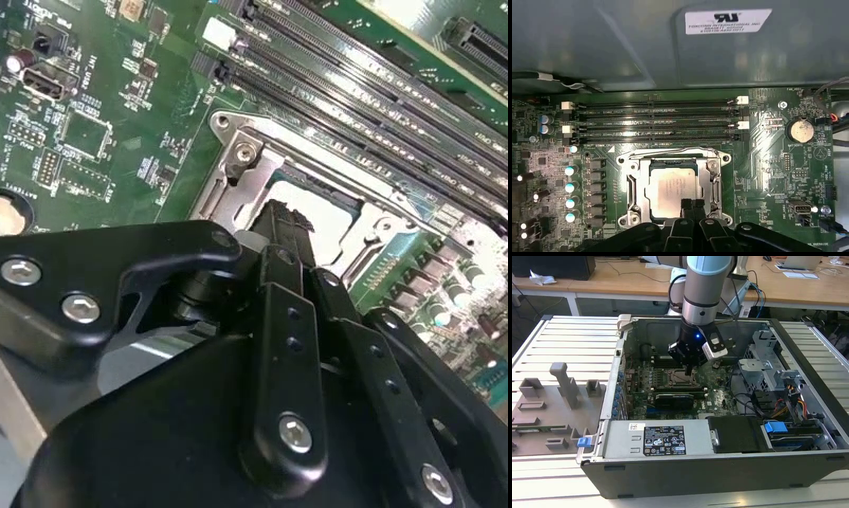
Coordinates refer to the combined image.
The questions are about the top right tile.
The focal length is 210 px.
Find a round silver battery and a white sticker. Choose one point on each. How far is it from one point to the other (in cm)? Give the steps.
Round silver battery: pixel (801, 127), depth ≈ 18.0 cm
White sticker: pixel (727, 21), depth ≈ 7.9 cm
Offset across the image ≈ 9.6 cm
Depth offset = 18.0 − 7.9 = 10.1 cm
Distance = √(offset across the image² + depth offset²) = √(9.6² + 10.1²) = 13.9 cm
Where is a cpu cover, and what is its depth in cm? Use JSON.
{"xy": [715, 176], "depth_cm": 18.1}
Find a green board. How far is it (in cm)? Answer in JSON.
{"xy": [765, 158], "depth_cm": 18.6}
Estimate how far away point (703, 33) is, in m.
0.088
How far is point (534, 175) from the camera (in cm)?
19.2
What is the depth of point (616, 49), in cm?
10.5
